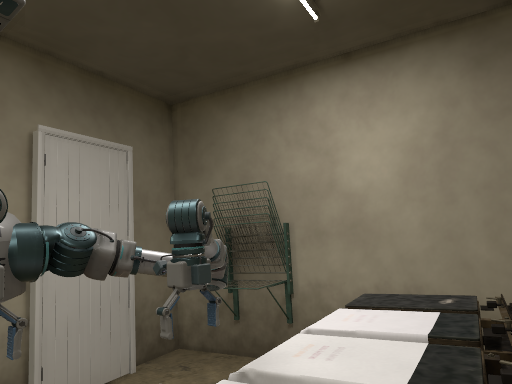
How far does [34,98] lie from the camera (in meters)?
2.929

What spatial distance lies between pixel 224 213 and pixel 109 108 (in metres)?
1.497

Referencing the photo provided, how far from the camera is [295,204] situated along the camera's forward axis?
3.456m

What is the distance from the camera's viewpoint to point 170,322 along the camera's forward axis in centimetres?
66.5

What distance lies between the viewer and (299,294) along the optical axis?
3.365m

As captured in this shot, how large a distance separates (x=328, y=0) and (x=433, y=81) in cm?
107.3

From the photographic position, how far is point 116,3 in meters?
2.479

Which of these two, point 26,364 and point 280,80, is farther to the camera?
point 280,80

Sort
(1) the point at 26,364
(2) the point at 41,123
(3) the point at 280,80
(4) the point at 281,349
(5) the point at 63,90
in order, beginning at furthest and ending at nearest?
(3) the point at 280,80
(5) the point at 63,90
(2) the point at 41,123
(1) the point at 26,364
(4) the point at 281,349

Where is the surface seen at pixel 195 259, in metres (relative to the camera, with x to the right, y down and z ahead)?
(-0.112, 0.125, 0.696)

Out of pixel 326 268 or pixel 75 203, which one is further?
pixel 326 268

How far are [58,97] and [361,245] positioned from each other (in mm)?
2801

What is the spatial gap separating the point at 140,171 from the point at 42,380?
1955 millimetres

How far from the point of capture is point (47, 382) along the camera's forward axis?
2.667 m

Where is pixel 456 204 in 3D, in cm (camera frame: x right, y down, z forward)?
(150.0, 9.4, 280.5)

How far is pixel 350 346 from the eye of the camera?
1.073 m

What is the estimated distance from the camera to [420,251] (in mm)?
2901

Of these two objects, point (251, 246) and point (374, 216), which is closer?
point (374, 216)

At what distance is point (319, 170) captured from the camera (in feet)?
11.046

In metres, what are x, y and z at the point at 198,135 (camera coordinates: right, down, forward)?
(-0.628, -0.617, 4.096)

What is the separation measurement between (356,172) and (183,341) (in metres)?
2.507

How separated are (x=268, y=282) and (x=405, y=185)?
1.409m

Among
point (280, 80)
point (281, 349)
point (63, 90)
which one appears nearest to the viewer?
point (281, 349)
